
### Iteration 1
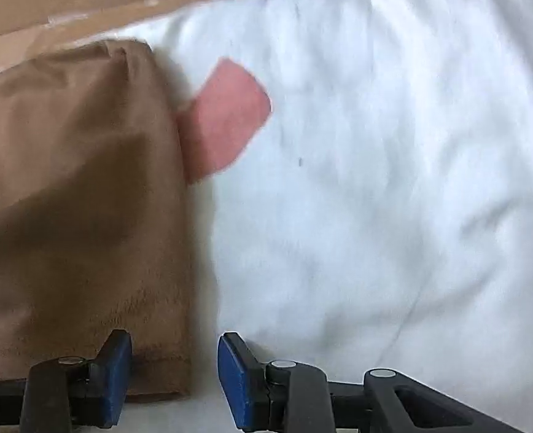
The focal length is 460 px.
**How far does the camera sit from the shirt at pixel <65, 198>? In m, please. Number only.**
0.166

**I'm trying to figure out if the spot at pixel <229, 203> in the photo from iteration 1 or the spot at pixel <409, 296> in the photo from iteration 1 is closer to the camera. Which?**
spot at pixel <409, 296> in the photo from iteration 1


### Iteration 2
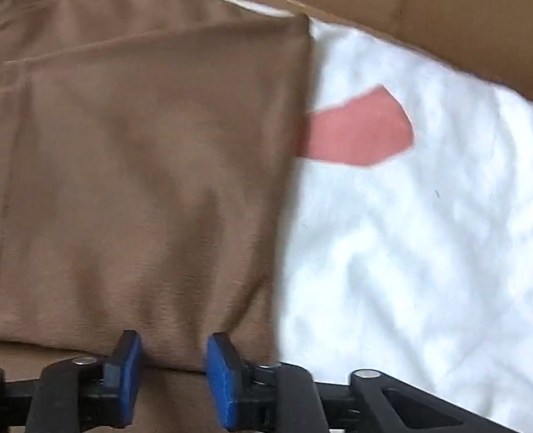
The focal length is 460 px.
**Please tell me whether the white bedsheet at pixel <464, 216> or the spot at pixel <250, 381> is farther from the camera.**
white bedsheet at pixel <464, 216>

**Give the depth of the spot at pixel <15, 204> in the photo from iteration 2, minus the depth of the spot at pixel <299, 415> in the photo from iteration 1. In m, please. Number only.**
0.115

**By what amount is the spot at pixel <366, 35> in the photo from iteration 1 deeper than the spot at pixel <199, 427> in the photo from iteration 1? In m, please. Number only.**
0.051

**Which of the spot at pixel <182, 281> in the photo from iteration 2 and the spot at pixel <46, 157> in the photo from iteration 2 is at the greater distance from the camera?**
spot at pixel <46, 157> in the photo from iteration 2

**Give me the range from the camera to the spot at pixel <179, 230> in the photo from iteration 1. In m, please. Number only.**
0.177

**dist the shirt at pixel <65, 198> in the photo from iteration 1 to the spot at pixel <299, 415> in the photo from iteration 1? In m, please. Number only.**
0.131

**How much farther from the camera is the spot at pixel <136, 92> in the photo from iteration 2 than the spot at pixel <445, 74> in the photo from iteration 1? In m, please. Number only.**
0.062

